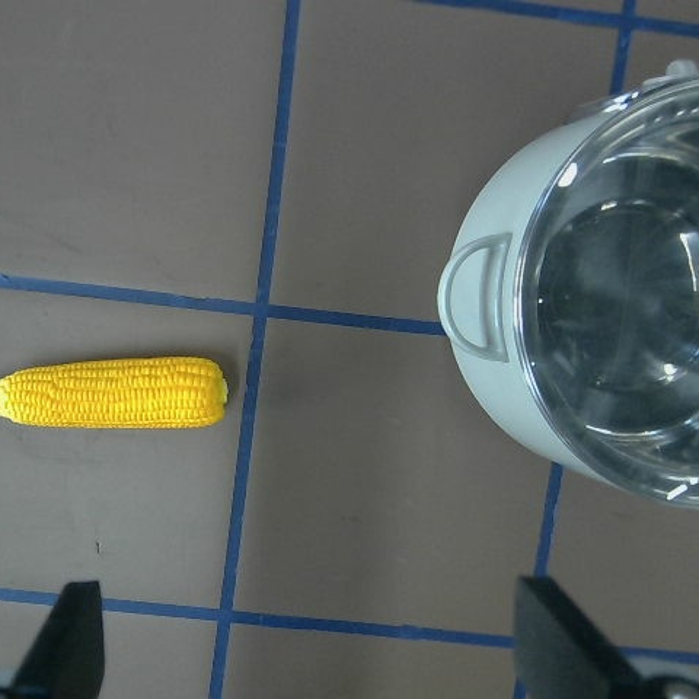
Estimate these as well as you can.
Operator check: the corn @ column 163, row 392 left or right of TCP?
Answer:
left
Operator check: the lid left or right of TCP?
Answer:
right
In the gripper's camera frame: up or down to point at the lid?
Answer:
up
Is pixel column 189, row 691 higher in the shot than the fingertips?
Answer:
no
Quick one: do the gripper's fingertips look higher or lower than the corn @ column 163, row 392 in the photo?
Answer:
lower
